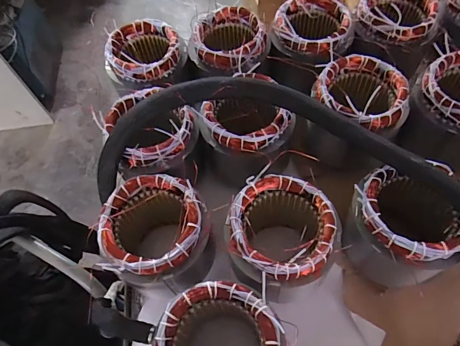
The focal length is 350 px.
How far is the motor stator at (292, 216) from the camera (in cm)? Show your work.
Opposite edges: (282, 174), (282, 303)
True size ≈ 19.0 cm
Size in pixels = 303 - 174 = 129 px
Depth = focal length · true size / size in pixels = 350 · 19.0 / 129 = 51.6 cm
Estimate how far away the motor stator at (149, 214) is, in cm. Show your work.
Opposite edges: (97, 240), (214, 240)
True size ≈ 17.9 cm
Size in pixels = 214 - 97 = 117 px
Depth = focal length · true size / size in pixels = 350 · 17.9 / 117 = 53.5 cm
